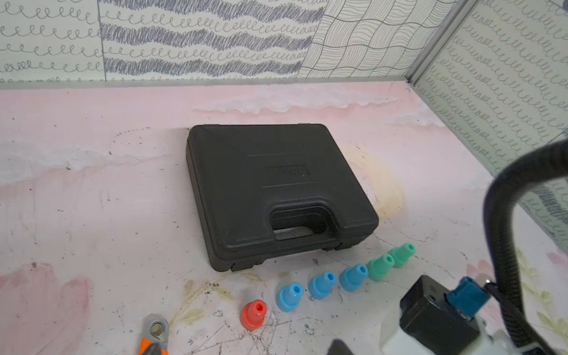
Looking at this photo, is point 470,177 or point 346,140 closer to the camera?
point 346,140

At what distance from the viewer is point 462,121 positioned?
34.04 inches

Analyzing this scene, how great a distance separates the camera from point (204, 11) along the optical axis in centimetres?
50.9

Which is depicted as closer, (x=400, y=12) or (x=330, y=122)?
(x=330, y=122)

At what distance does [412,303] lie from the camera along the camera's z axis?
183 mm

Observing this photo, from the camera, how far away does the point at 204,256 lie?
0.37 m

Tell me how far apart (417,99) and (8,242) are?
88.0 centimetres

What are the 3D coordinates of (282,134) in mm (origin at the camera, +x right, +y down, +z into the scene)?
(-6, -59, 460)

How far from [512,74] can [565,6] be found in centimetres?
13.3

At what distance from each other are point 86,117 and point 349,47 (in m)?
0.58

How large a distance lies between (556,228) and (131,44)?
927 millimetres

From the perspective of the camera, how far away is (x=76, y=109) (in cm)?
43.0

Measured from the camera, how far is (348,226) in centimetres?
40.2

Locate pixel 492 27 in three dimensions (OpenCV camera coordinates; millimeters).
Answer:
(474, -324, 782)

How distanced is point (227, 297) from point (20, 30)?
1.495 feet

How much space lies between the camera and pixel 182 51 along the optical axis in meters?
0.54

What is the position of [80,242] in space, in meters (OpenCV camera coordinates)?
(-0.237, 0.070, 0.322)

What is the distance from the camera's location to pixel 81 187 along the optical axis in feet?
1.18

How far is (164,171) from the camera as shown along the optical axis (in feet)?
1.39

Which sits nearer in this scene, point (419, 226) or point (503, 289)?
point (503, 289)

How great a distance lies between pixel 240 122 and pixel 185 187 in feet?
0.58

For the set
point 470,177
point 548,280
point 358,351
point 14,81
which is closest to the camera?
point 358,351

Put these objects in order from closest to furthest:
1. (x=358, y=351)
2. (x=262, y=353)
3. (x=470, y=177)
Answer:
1. (x=262, y=353)
2. (x=358, y=351)
3. (x=470, y=177)
